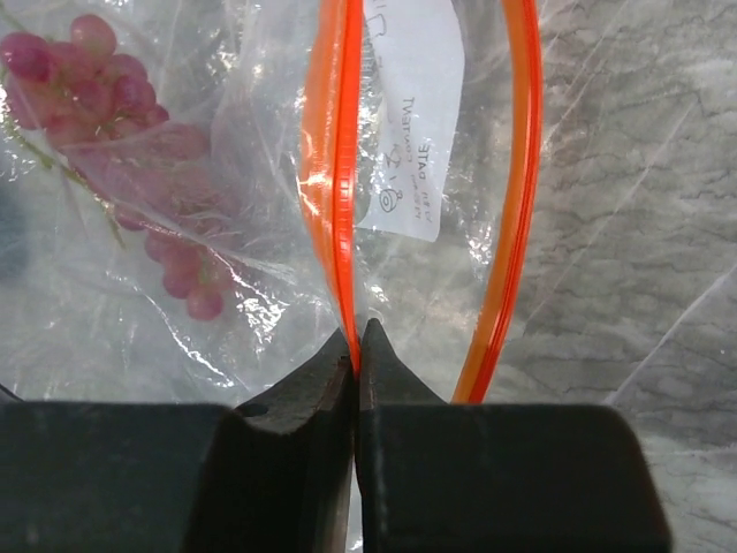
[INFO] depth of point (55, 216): 34 centimeters
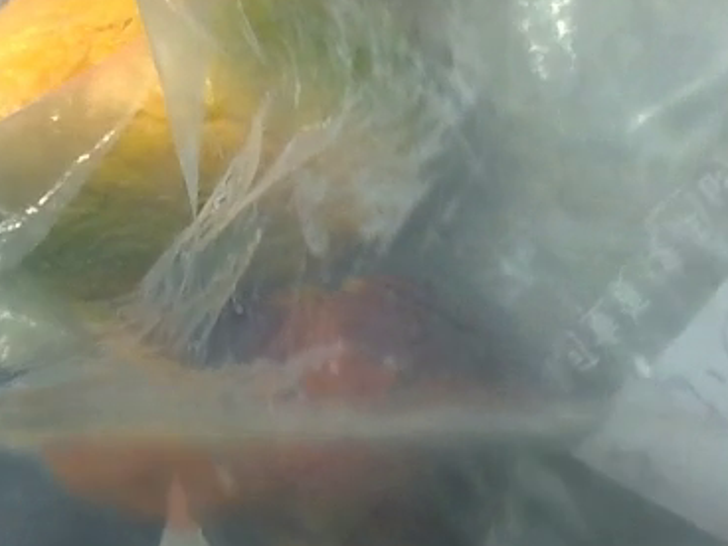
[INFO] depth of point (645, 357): 15 centimeters
